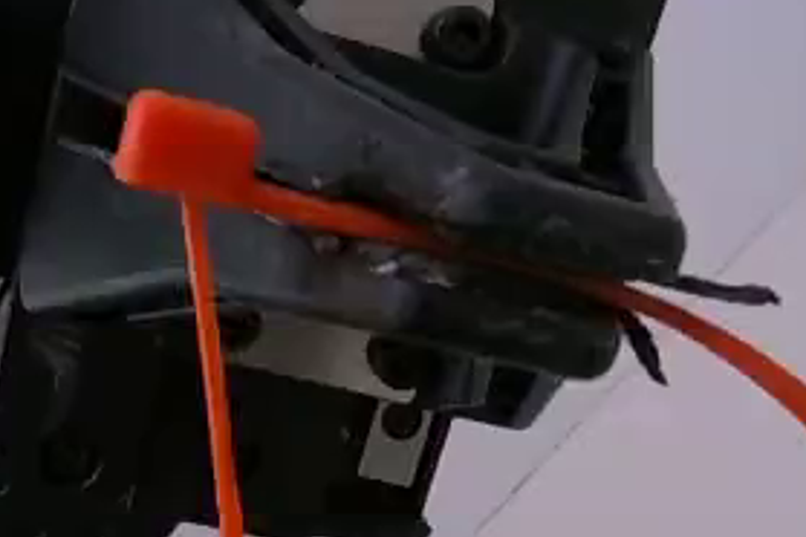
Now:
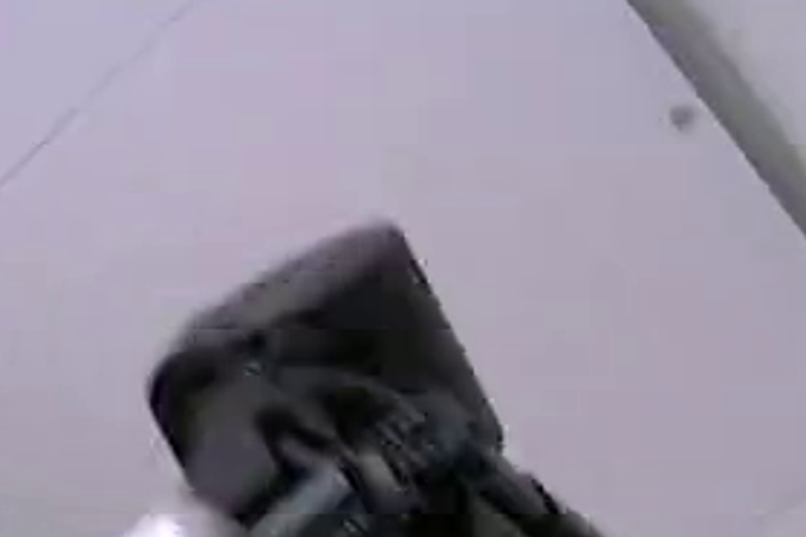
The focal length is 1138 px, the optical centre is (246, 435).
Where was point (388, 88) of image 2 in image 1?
out of view
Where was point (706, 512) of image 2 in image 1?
[704, 222]
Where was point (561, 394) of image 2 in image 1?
hidden
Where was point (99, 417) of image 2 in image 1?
hidden
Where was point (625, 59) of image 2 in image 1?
out of view
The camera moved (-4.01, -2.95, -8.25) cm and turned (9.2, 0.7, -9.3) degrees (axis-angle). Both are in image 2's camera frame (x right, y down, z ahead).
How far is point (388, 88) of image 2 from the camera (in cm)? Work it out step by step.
Same point in image 1: out of view, so can't triangulate
Estimated depth ~ 83.4 cm
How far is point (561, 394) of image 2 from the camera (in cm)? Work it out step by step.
Same point in image 1: hidden, so can't triangulate
Estimated depth ~ 88.7 cm
